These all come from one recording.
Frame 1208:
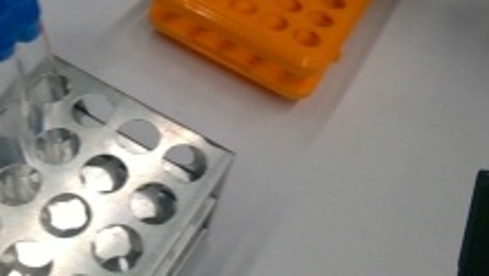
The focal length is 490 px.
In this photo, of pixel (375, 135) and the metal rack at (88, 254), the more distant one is pixel (375, 135).
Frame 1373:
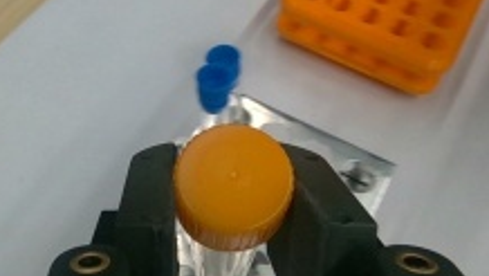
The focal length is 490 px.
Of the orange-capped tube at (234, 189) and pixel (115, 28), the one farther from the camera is pixel (115, 28).
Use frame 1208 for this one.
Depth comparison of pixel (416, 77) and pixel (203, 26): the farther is pixel (416, 77).
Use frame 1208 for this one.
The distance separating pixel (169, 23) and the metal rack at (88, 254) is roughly 199 millimeters.
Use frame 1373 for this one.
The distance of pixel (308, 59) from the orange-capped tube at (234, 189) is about 313 millimeters.
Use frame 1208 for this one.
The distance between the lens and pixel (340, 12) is 326 millimeters.
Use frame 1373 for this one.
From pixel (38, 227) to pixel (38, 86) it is 116 millimeters.
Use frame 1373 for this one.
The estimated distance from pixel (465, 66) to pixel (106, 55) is 279 millimeters.
